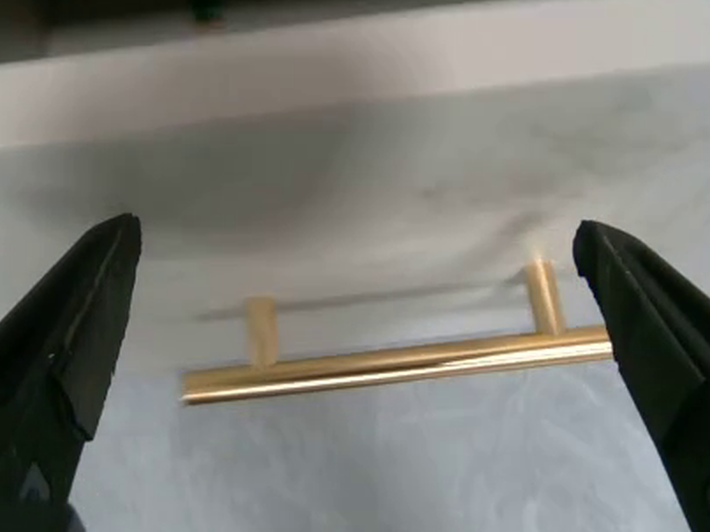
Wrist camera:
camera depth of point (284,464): 636 millimetres.
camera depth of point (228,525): 624 millimetres.
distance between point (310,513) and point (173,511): 151 millimetres.
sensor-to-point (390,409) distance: 644 millimetres.
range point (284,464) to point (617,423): 356 millimetres.
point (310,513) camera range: 620 millimetres.
